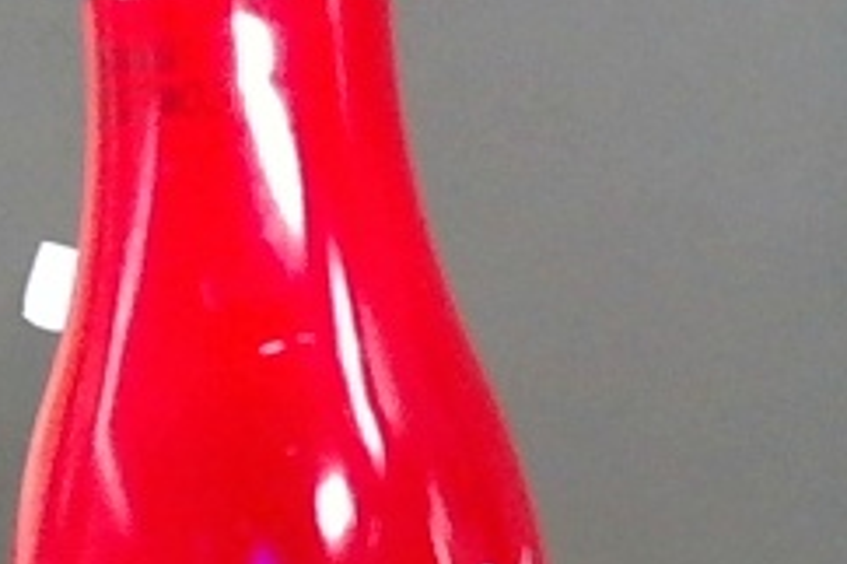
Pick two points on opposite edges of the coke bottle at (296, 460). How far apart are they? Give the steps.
True size ≈ 4.1 cm
Endpoints: (28, 466), (511, 456)
Size in pixels = √((511 - 28)² + (466 - 456)²) = 483 px
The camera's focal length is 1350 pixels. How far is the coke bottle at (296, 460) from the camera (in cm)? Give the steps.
Depth = focal length · true size / size in pixels = 1350 · 4.1 / 483 = 11.5 cm
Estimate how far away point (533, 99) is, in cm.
45.1
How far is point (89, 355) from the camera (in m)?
0.113
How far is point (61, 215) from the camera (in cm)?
44.8
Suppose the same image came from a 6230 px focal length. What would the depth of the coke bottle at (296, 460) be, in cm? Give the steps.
Depth = focal length · true size / size in pixels = 6230 · 4.1 / 483 = 52.9 cm
